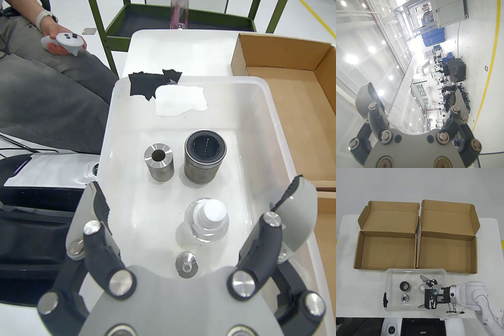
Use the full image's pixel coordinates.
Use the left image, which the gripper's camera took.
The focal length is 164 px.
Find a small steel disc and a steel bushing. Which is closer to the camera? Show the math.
Small steel disc: pixel (187, 263), depth ~ 16.6 cm
Steel bushing: pixel (159, 162), depth ~ 21.4 cm
Comparison: 16.6 < 21.4
Closer to the camera: small steel disc
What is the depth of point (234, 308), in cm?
5.1
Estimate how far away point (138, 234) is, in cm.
22.6
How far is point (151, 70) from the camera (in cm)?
36.3
